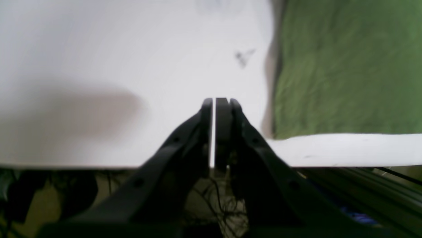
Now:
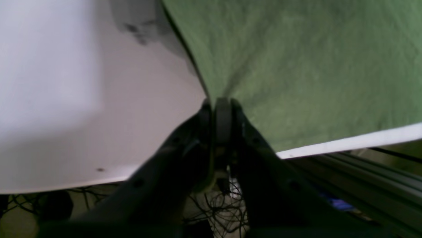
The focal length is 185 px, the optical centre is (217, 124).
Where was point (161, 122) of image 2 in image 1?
hidden
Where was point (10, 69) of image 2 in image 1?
[150, 77]
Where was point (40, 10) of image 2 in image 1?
[176, 39]
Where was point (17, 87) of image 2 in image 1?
[152, 90]
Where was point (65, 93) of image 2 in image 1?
[182, 97]
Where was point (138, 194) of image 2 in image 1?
on the gripper
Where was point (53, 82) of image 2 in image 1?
[176, 89]
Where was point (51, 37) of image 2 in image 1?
[180, 58]
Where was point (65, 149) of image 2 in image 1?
hidden
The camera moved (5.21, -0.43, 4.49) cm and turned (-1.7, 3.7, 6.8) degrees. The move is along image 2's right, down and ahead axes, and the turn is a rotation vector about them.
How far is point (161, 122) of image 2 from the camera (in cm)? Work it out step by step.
Match in image 1: hidden, so can't triangulate
Depth by eye: about 13.2 cm
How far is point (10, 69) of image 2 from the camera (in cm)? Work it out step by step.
Match in image 1: (150, 77)
Lens distortion: too large to triangulate
Depth by eye: about 10.8 cm
